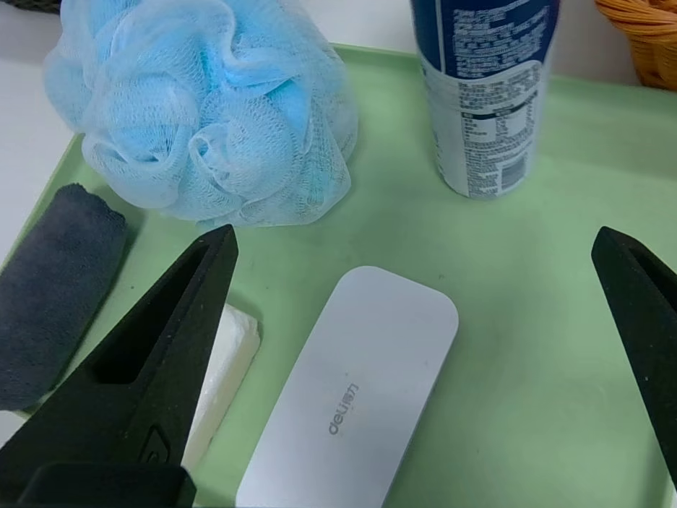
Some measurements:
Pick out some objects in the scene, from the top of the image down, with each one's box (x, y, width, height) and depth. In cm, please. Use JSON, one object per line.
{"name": "blue and white can", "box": [411, 0, 149, 199], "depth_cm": 14.9}
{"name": "blue mesh bath sponge", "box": [45, 0, 313, 228], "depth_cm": 19.0}
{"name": "white soap bar", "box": [182, 305, 78, 168], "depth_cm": 23.1}

